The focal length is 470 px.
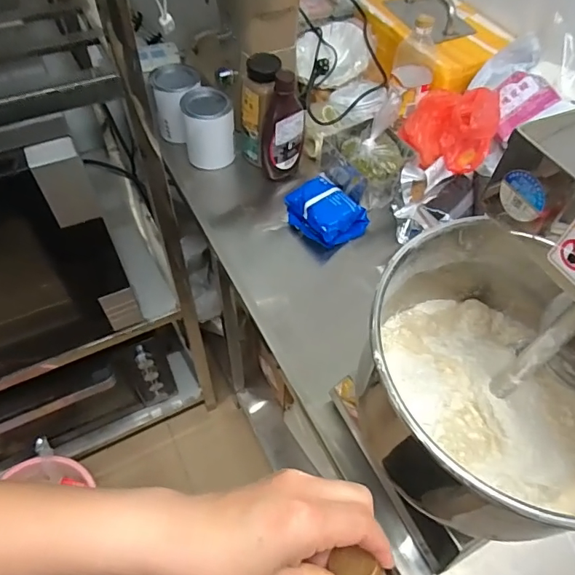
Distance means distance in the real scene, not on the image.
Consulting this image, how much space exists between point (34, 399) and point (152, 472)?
588 mm

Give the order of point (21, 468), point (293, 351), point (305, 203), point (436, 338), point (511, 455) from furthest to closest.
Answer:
point (21, 468) → point (305, 203) → point (293, 351) → point (436, 338) → point (511, 455)

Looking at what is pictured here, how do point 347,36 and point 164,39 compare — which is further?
point 164,39

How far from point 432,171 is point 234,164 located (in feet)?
1.328

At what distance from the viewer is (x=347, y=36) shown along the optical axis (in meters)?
1.015

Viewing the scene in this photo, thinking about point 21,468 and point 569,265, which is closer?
point 569,265

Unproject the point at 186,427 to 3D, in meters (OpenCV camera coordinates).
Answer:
(-0.323, 0.449, 1.500)

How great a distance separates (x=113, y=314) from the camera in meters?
0.907

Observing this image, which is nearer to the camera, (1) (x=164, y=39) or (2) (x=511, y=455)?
(2) (x=511, y=455)

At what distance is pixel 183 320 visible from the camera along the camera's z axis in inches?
41.83

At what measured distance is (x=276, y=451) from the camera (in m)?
1.394

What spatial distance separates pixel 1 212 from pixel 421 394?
89.9cm

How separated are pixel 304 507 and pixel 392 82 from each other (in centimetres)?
90.1

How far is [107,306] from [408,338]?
0.572 meters

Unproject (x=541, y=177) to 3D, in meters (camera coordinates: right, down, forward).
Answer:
(0.183, -0.080, 0.338)

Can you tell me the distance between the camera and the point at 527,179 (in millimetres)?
348

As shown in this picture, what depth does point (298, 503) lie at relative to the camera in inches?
9.91

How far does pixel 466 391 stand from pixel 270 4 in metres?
0.714

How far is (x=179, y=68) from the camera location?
930 mm

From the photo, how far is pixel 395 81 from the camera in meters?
0.941

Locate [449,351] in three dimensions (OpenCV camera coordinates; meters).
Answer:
(0.194, 0.077, 0.562)

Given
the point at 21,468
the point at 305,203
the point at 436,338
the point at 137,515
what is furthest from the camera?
the point at 21,468

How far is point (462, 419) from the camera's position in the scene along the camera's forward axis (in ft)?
1.720
